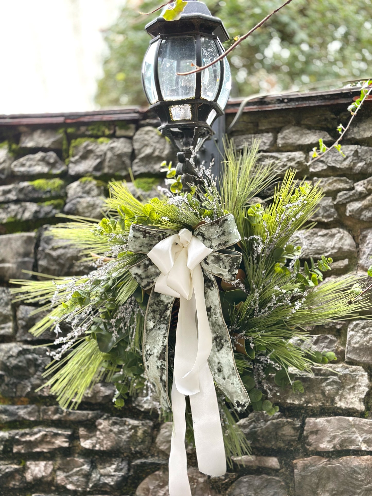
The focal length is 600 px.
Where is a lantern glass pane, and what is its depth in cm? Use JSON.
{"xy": [174, 64], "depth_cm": 147.0}
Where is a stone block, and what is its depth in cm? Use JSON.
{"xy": [117, 435], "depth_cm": 180.9}
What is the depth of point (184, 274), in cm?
144.8
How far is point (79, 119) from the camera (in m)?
2.020
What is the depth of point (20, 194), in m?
2.034
